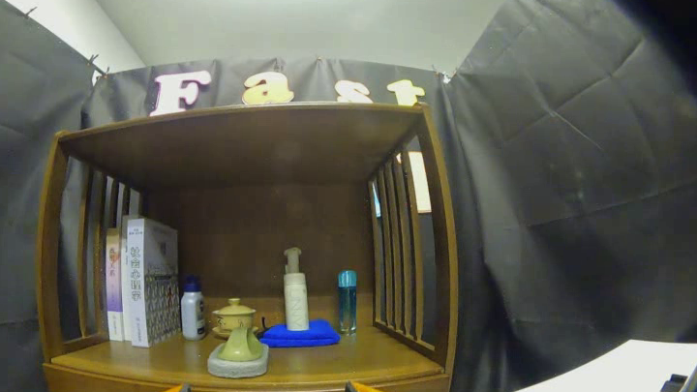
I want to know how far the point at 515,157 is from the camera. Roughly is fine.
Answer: 1114 millimetres.
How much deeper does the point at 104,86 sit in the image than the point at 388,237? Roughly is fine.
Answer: 603 millimetres.
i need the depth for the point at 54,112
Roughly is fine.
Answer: 863 millimetres.
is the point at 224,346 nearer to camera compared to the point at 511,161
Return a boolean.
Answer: True
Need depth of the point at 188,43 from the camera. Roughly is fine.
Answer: 1858 millimetres.
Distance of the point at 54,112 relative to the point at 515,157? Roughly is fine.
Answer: 1856 millimetres.
